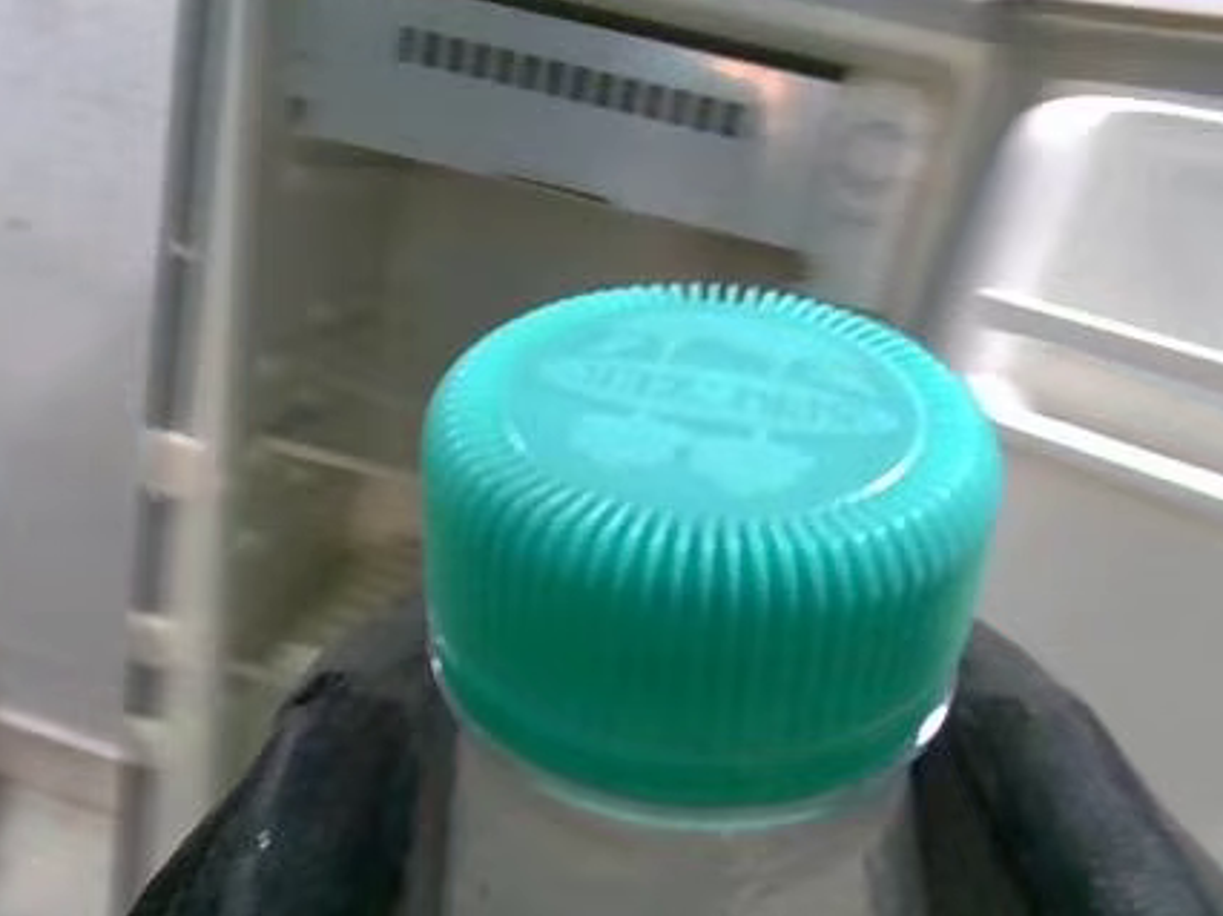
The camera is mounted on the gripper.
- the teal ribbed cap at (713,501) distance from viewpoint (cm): 6.0
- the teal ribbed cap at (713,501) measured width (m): 0.032
